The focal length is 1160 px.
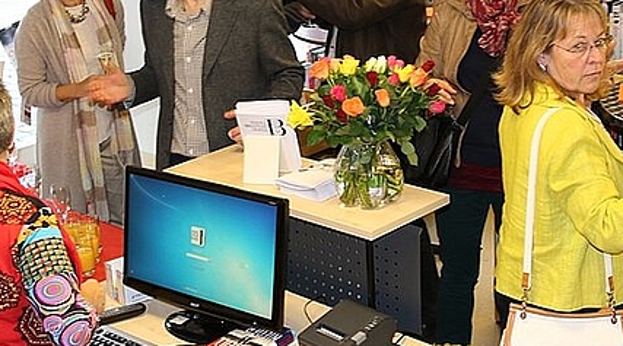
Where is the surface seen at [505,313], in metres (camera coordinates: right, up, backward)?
(0.59, -0.42, -3.58)

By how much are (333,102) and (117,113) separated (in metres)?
1.91

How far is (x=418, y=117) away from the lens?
3023mm

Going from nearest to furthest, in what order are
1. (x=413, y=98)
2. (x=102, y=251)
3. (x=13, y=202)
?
(x=13, y=202) → (x=413, y=98) → (x=102, y=251)

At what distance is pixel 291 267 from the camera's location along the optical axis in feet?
11.1

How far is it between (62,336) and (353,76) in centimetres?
104

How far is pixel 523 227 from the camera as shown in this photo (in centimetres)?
286

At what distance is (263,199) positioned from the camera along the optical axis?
9.07 ft

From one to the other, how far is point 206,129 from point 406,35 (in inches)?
41.1

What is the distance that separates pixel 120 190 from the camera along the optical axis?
4781mm

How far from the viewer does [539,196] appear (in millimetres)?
2740

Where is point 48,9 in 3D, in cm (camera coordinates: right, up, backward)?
(-102, 63, -441)

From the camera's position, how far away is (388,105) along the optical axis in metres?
2.99

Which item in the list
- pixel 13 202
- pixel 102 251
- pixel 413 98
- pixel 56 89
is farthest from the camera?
pixel 56 89

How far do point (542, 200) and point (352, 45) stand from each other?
2.01 meters

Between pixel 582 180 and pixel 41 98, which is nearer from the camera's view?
pixel 582 180

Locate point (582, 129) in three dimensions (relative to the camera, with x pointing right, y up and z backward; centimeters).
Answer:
(62, 10, -271)

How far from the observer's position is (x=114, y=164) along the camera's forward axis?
4.77 m

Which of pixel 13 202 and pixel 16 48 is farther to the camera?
pixel 16 48

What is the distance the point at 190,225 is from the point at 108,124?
1894 mm

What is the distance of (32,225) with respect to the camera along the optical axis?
2435 mm

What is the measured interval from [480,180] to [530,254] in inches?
45.0
